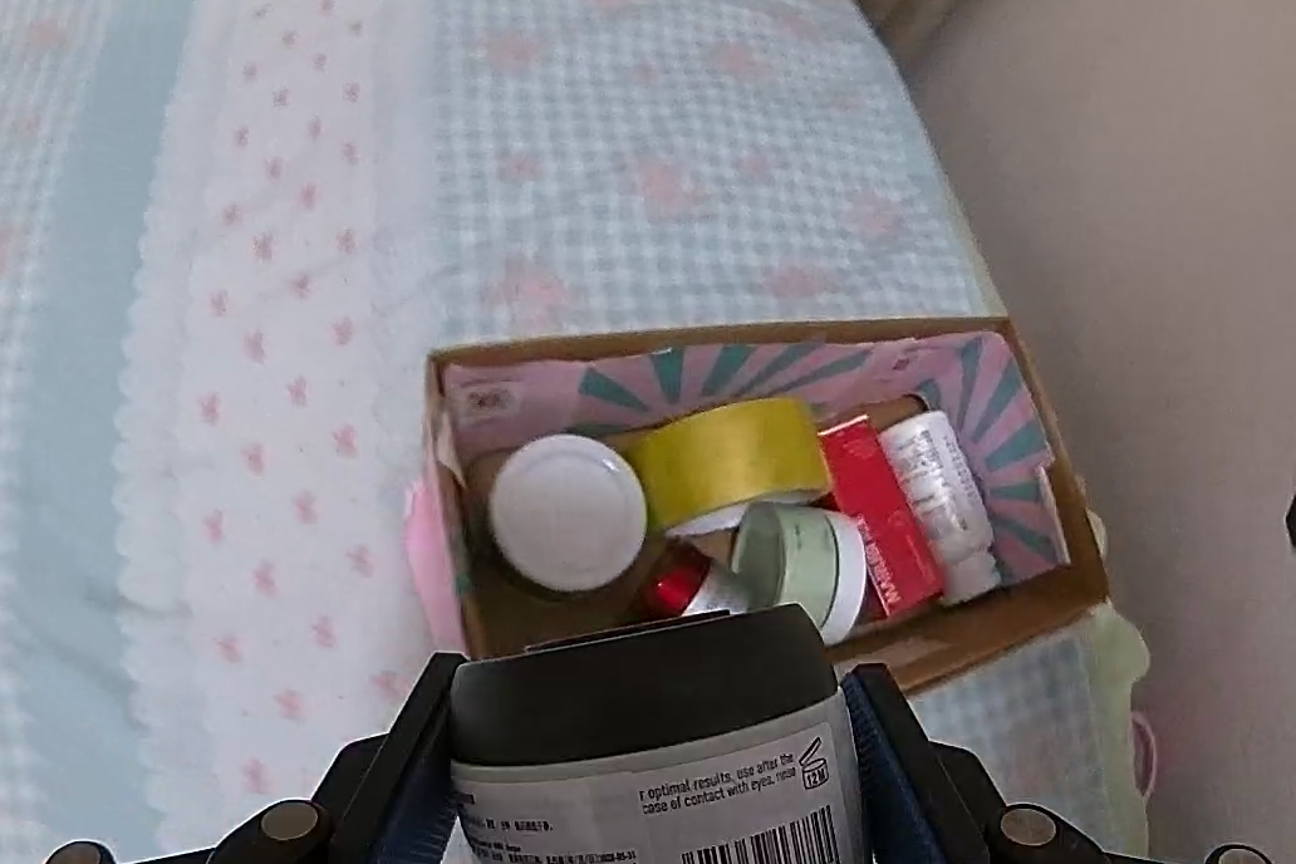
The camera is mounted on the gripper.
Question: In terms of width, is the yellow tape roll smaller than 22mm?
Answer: no

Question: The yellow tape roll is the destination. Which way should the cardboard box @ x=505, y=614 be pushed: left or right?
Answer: right

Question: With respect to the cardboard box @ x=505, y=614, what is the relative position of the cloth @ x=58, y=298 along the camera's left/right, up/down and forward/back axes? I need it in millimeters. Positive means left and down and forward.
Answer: [268, -167, -23]

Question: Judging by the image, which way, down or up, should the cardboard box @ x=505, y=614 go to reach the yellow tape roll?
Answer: up

